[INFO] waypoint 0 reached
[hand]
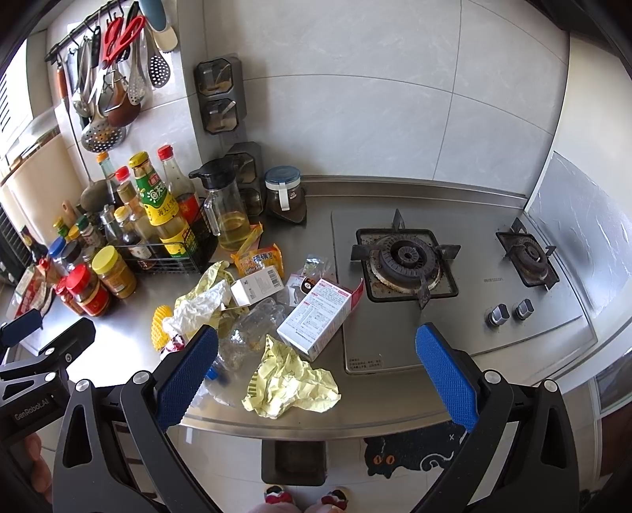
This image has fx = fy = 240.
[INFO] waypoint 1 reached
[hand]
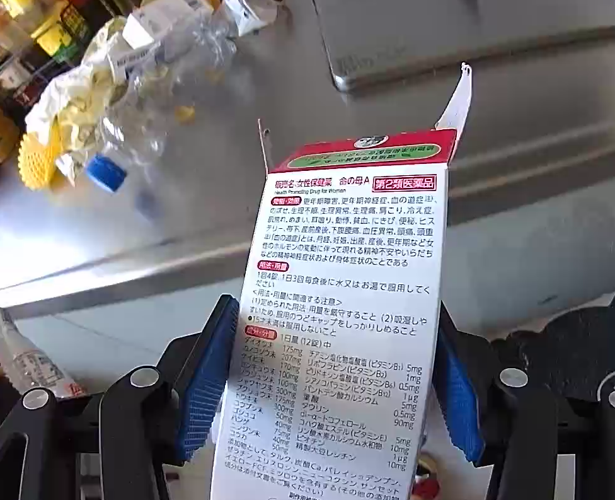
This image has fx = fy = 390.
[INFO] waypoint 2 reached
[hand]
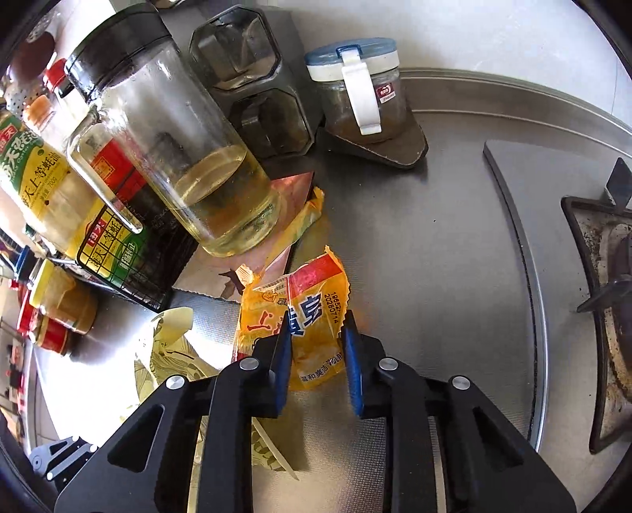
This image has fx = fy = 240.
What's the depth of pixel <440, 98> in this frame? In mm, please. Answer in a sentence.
It's 217 millimetres away.

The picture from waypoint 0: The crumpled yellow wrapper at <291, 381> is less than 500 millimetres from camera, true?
Yes

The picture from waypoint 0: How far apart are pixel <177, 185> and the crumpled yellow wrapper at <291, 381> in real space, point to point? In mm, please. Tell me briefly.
About 423 millimetres, straight-line.

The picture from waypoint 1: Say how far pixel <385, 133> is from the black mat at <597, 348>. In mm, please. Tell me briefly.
929 millimetres

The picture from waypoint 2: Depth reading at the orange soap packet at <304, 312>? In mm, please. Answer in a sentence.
The camera is 104 millimetres from the orange soap packet at <304, 312>.

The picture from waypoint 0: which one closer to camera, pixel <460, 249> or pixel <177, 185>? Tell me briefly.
Pixel <177, 185>, it seems.

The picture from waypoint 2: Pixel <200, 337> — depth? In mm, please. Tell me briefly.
164 millimetres or so.

